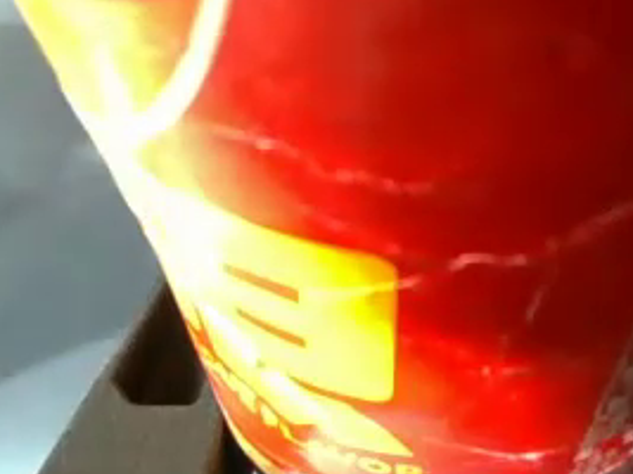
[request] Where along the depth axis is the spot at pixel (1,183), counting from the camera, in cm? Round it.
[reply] 30 centimeters
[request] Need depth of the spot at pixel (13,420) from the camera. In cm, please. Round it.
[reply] 25 centimeters
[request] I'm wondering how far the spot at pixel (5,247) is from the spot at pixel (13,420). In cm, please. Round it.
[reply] 6 centimeters
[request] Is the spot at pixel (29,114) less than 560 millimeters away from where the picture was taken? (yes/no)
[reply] yes
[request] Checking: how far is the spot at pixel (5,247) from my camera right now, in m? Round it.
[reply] 0.28 meters
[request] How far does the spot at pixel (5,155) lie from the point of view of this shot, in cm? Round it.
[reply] 30 centimeters
